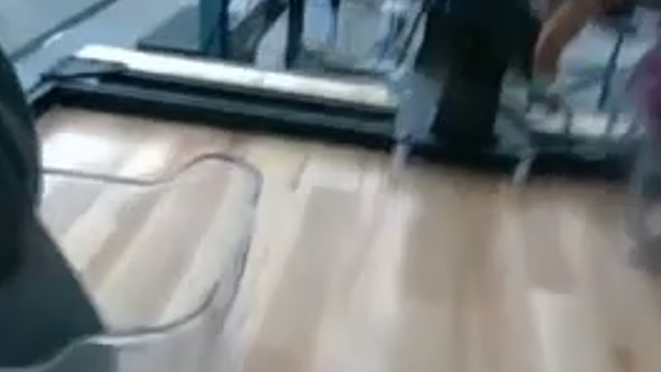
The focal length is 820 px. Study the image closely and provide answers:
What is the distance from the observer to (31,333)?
376mm

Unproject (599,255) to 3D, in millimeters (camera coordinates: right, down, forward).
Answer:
(202, 51, 593)

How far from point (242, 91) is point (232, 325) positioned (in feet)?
1.205

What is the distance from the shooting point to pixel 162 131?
74.0cm

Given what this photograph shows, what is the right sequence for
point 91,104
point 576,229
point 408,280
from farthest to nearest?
point 91,104, point 576,229, point 408,280

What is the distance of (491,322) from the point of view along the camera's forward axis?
497 millimetres

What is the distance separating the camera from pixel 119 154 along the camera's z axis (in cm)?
68.8

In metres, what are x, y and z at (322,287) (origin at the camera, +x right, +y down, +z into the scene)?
(-0.004, 0.066, 0.523)

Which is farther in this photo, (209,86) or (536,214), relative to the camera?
(209,86)

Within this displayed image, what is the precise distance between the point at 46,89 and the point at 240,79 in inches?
7.17

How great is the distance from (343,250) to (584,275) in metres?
0.172

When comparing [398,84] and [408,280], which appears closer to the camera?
[408,280]

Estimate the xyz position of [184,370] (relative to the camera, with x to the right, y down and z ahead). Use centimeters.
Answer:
(-7.8, 10.0, 43.9)

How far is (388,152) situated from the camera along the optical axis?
0.743m

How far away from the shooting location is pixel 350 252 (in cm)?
56.7

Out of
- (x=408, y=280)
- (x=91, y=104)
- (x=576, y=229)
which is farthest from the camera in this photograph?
(x=91, y=104)

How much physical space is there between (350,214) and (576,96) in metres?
0.315

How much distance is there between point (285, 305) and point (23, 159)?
0.191m

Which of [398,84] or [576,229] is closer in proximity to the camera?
[576,229]

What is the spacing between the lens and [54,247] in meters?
0.414

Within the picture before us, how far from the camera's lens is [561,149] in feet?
2.392

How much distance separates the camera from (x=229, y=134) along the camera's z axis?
74.7cm

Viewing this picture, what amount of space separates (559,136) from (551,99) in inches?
2.88
